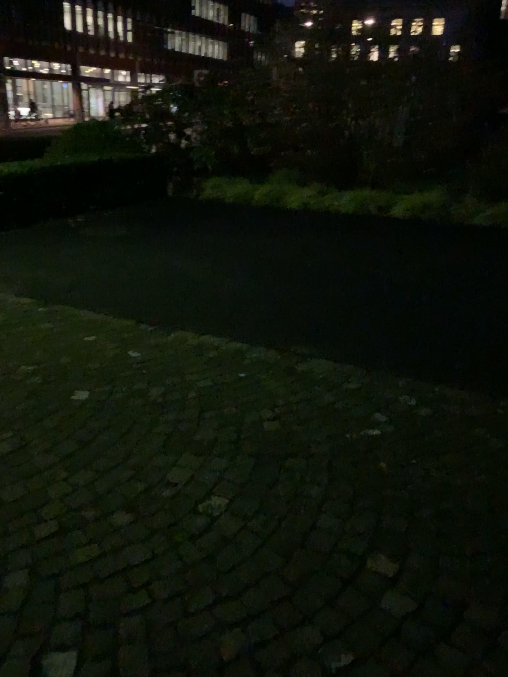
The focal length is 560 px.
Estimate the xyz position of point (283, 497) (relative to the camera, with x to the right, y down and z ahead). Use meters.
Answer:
(0.12, 0.63, 2.15)

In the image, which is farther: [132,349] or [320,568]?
[132,349]

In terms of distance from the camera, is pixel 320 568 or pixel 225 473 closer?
pixel 320 568

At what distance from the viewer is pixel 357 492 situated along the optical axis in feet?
7.23

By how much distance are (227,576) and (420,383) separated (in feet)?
5.89

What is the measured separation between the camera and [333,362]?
3412mm

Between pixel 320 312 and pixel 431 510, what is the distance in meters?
2.31

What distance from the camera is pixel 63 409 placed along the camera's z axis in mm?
2730

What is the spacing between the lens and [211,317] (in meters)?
4.08

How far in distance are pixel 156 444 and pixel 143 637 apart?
0.99 meters

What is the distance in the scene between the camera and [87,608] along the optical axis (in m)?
1.65

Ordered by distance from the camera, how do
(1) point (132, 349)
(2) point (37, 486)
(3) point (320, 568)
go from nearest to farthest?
1. (3) point (320, 568)
2. (2) point (37, 486)
3. (1) point (132, 349)

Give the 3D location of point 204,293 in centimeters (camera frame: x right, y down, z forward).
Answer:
(-40, -31, 461)

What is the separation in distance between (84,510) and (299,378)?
57.8 inches

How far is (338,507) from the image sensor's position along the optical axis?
211 cm

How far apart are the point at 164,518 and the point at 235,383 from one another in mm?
1137

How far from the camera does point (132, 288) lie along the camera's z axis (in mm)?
4668

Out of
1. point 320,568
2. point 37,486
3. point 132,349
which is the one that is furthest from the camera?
point 132,349

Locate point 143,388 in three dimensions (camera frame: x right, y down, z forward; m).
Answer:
(-0.58, 0.30, 2.97)

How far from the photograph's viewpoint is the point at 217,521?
202 cm

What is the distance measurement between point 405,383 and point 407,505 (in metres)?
1.13

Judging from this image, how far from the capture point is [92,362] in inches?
128
